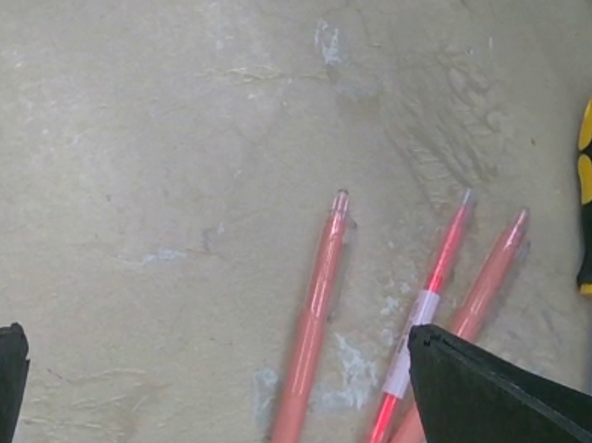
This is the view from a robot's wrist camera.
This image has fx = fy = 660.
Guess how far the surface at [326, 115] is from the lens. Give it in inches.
13 in or so.
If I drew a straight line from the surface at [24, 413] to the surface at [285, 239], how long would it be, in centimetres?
It comes to 13 cm.
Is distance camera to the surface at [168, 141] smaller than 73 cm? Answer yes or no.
Yes.
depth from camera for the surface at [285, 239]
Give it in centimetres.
Somewhere near 30 cm.
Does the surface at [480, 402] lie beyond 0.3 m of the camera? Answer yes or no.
No.
